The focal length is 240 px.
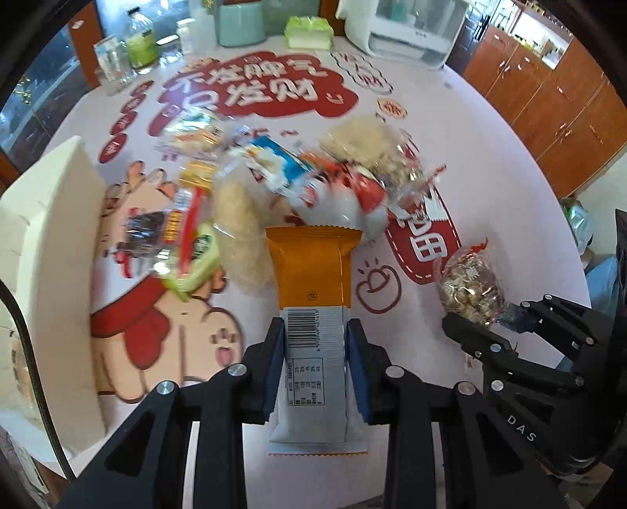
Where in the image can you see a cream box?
(50, 243)

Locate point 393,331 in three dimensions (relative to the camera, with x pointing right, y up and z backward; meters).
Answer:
(0.069, -0.055, -0.189)

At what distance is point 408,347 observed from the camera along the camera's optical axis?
0.611 feet

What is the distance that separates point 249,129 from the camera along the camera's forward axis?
251mm

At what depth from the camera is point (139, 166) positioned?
0.720 feet

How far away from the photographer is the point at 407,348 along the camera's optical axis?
0.186 m

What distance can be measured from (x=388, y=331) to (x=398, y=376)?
12.1 cm

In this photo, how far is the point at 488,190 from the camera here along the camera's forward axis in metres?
0.269

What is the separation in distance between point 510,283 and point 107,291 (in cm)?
44.5

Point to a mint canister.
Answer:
(239,19)

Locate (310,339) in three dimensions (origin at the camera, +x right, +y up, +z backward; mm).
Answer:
(-1, -35, -112)

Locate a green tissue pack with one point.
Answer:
[309, 31]

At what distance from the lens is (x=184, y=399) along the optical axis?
0.067 meters

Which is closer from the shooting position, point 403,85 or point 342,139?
point 342,139

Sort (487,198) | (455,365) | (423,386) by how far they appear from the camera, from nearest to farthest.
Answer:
(423,386) < (455,365) < (487,198)

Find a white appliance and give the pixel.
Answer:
(415,27)

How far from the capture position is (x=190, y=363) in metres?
0.163

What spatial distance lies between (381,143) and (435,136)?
14.7 centimetres

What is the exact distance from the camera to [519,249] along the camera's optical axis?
0.242 metres

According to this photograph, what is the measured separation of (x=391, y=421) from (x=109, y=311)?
238 mm

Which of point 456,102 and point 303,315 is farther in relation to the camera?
point 456,102
